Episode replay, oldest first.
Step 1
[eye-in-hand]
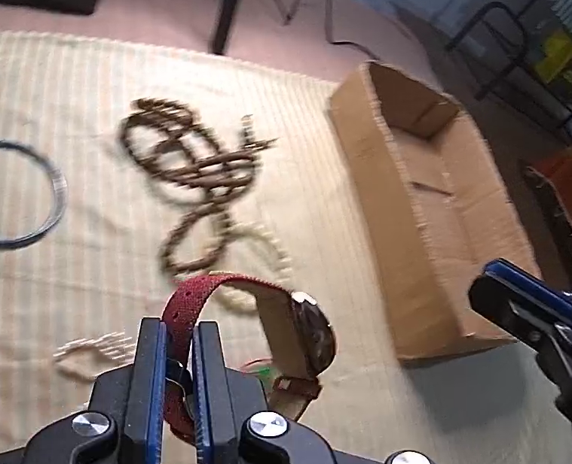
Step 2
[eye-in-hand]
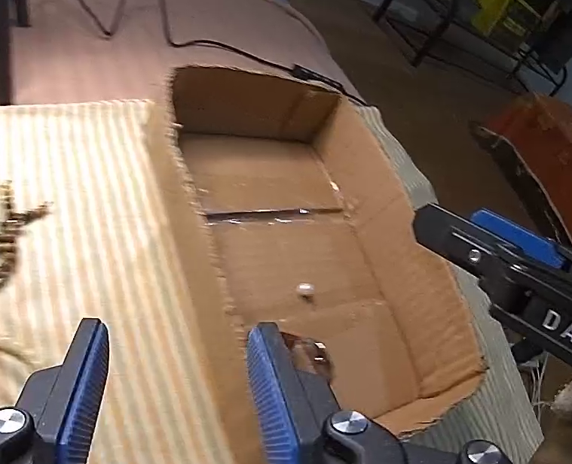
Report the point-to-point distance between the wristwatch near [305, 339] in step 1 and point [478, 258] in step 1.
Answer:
36.6 cm
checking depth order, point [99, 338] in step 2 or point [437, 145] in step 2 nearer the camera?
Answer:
point [99, 338] in step 2
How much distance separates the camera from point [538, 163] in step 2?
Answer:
148.4 cm
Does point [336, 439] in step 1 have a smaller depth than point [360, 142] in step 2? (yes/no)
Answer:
yes
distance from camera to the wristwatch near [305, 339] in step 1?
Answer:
14.8 cm
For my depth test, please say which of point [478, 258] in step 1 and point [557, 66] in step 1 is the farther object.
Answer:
point [557, 66] in step 1
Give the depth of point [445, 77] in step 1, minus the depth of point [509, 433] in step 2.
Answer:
138.5 cm
